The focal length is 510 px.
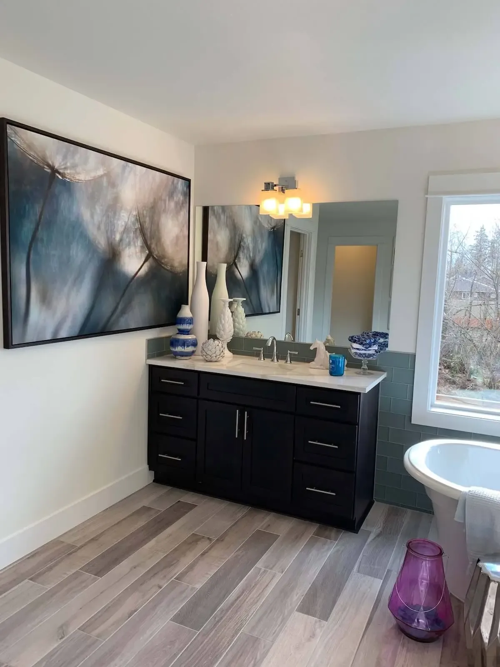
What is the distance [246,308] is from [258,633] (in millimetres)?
2149

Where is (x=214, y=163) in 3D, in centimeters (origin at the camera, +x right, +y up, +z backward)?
(-25, 123, -370)

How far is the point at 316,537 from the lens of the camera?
291cm

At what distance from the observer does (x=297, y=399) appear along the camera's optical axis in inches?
119

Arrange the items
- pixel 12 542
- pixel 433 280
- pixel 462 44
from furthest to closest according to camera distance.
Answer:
1. pixel 433 280
2. pixel 12 542
3. pixel 462 44

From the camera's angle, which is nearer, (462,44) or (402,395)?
(462,44)

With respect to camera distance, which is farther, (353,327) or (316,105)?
(353,327)

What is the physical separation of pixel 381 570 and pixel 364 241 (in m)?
1.91

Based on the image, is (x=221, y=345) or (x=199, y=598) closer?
(x=199, y=598)

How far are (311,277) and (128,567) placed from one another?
205cm

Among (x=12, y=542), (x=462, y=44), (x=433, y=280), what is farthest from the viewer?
(x=433, y=280)

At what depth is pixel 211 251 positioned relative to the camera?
379cm

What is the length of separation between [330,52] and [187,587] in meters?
2.46

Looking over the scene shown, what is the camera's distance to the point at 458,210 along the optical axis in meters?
3.08

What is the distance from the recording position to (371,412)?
3.10 meters

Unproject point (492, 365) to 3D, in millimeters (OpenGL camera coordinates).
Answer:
(1457, -194, -3084)

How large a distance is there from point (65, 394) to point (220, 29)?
6.41 feet

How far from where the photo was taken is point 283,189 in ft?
11.3

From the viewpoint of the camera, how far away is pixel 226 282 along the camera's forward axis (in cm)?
376

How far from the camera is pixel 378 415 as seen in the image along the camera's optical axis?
3.29 m

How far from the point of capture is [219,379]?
10.6 ft

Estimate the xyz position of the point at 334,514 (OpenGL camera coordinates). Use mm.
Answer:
(489, -1044, -2961)

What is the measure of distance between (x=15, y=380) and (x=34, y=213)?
818 mm
